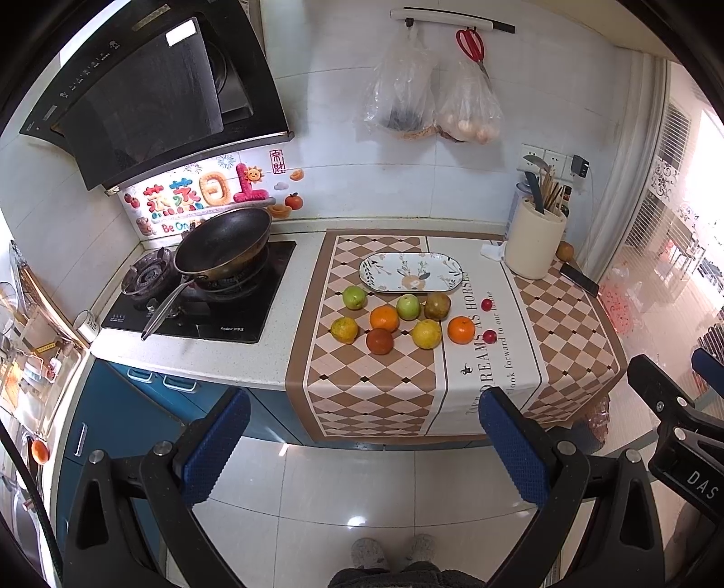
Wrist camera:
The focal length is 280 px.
Prompt: Please determine how far apart point (137, 329) and point (421, 486) are. [cm] Digits only.
Response: 127.0

Prompt: Can you tell if point (256, 431) is more than 180 cm away from the camera? Answer yes or no.
Response: no

Prompt: How far away from the viewer does point (421, 486) sit, in cm? Digits only.
Response: 102.1

